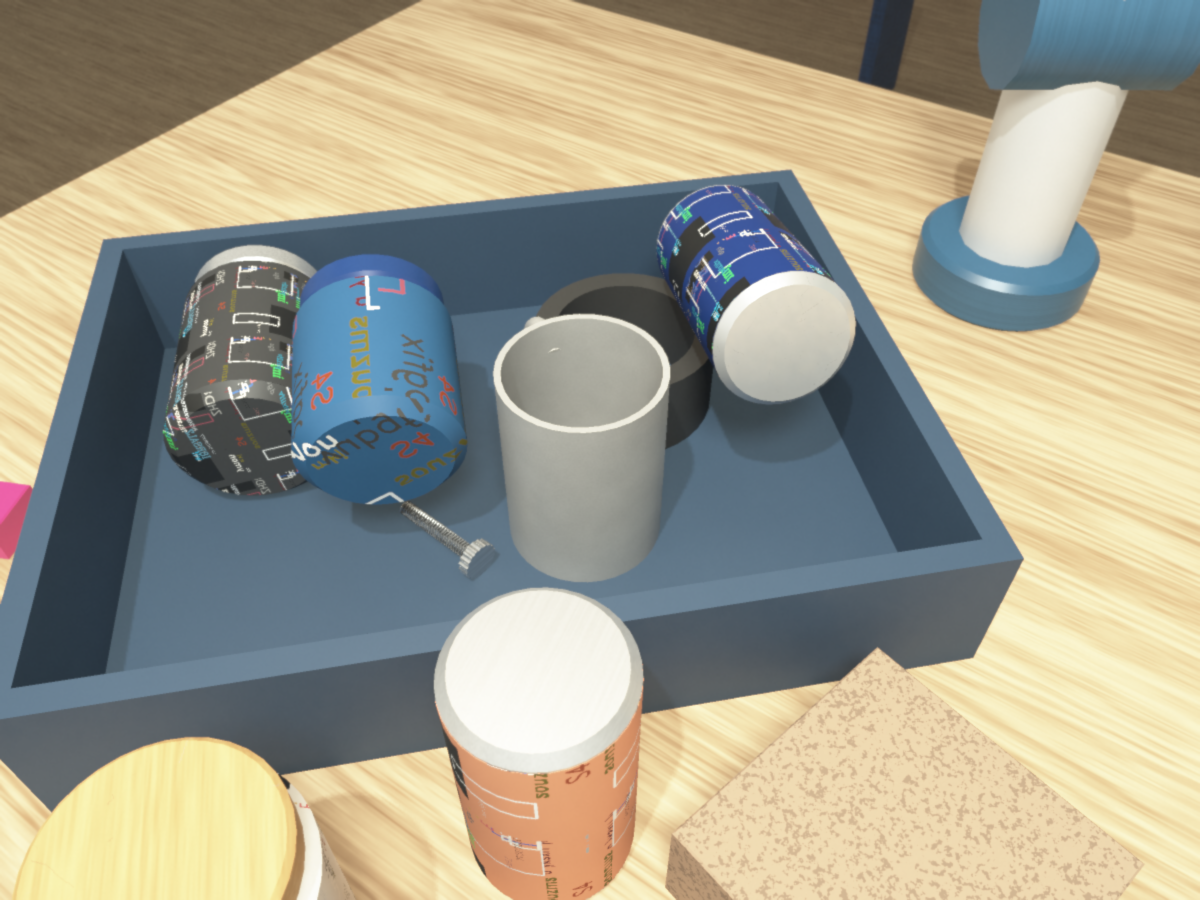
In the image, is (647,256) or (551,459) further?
(647,256)

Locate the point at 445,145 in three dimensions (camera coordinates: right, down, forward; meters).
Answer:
(-0.120, -0.236, 0.765)

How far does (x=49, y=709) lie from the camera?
35.1cm

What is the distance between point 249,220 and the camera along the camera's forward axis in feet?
2.279

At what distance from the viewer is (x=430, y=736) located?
0.412 m

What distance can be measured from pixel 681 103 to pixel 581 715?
63.4cm

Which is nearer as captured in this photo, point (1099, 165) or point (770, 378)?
point (770, 378)

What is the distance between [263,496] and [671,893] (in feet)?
0.935

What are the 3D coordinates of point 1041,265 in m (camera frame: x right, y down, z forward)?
(0.268, -0.112, 0.598)

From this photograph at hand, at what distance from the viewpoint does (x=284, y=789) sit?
272 millimetres

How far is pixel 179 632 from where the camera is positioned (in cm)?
45.7

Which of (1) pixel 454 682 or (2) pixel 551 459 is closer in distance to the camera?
(1) pixel 454 682

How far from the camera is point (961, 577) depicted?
0.397 meters

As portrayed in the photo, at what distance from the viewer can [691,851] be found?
0.337 m

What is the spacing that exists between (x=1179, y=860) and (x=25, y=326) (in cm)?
67.2

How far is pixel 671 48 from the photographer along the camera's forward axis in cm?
88.0

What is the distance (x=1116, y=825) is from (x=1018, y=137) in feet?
1.179
